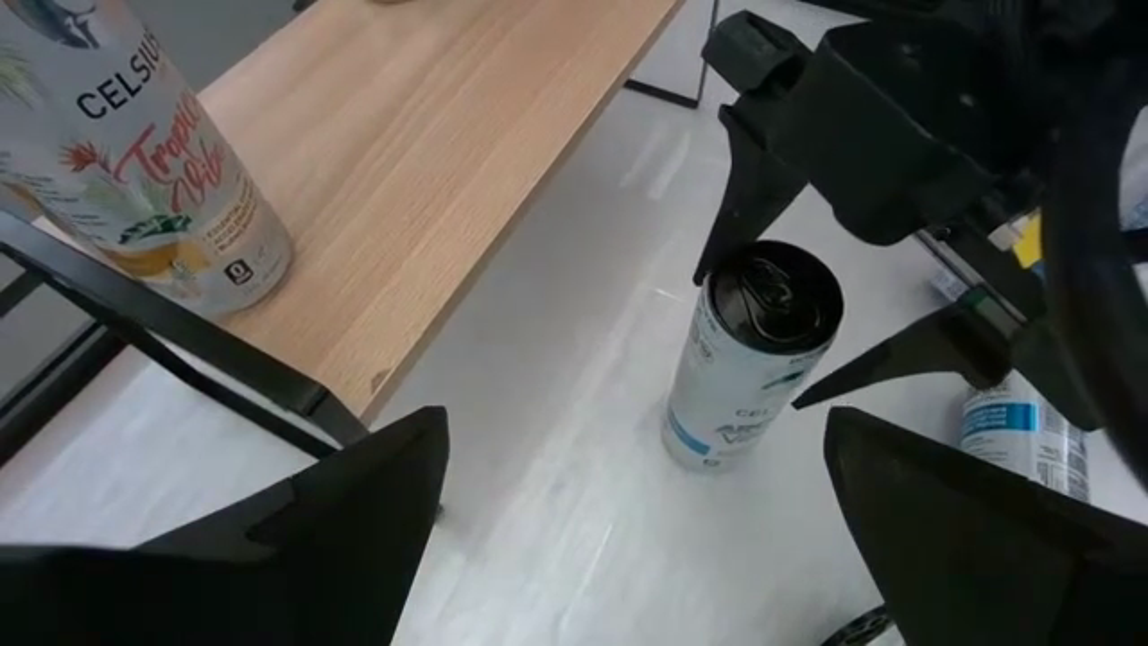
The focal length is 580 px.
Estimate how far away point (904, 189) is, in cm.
13.6
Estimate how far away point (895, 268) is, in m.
0.426
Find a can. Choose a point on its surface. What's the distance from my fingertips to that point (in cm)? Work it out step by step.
Where the fingertips would meet: pixel (632, 430), depth: about 11.0 cm
Can: pixel (772, 304), depth: about 23.2 cm
Forward = object depth - fingertip depth = 23.2 - 11.0 = 12.2 cm
Right of the fingertips: about 6.7 cm
Down from the fingertips: about -2.9 cm
Straight-line distance = sqrt(forward^2 + right^2 + down^2) = sqrt(12.2^2 + 6.7^2 + (-2.9)^2) = 14.2 cm
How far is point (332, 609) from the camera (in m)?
0.067
